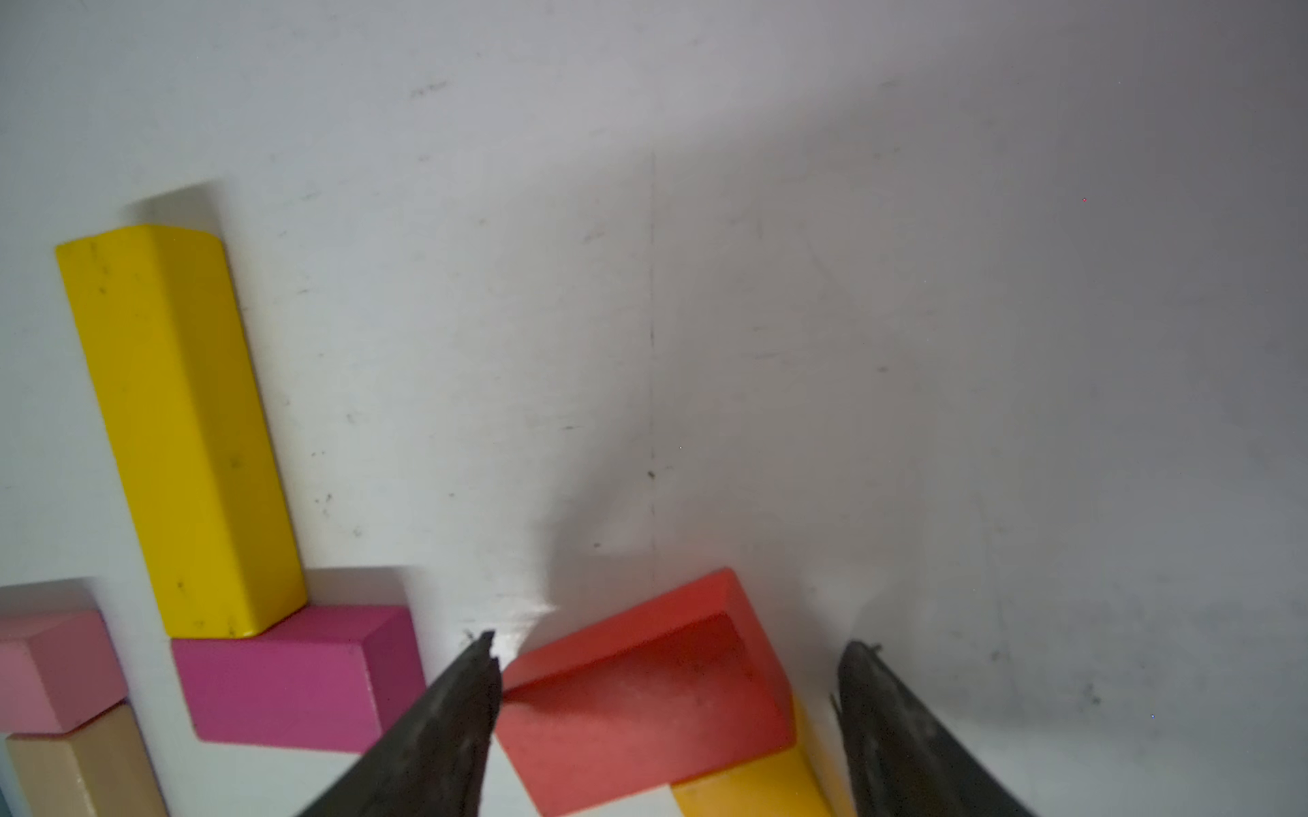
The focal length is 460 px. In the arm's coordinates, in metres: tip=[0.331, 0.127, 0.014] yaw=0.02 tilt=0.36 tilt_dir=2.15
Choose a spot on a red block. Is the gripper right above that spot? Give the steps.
Red block: pixel (637, 700)
Where the gripper would land: (678, 672)
Offset right in the picture ≈ -0.007 m
Offset up in the picture ≈ -0.003 m
Picture right, in the arm's axes = (cos(yaw), sin(yaw)) = (cos(0.02), sin(0.02)) = (1.000, 0.020)
Picture up, in the arm's axes = (-sin(yaw), cos(yaw)) = (-0.020, 1.000)
Move = offset right × picture right + offset up × picture up = -0.007 × (1.000, 0.020) + (-0.003) × (-0.020, 1.000) = (-0.007, -0.003) m
Goal = tip + move = (0.331, 0.127) + (-0.007, -0.003) = (0.324, 0.124) m
Distance to move = √((-0.007)² + (-0.003)²) = 0.008 m
Lined up (within 0.02 m)? 0.008 < 0.02, so yes
